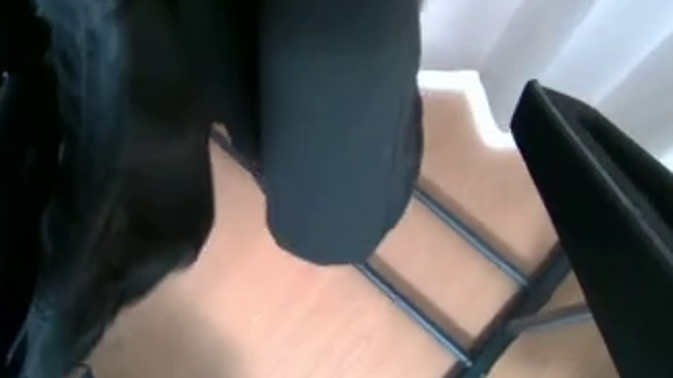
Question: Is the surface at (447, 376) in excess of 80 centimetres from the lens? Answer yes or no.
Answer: yes

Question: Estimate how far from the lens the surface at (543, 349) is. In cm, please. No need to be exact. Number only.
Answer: 118

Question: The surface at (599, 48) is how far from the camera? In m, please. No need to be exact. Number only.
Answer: 0.99

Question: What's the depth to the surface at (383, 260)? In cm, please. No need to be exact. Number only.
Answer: 120

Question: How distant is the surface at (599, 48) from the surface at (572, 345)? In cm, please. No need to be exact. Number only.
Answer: 49

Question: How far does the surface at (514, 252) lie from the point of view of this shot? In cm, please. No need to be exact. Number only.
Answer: 122

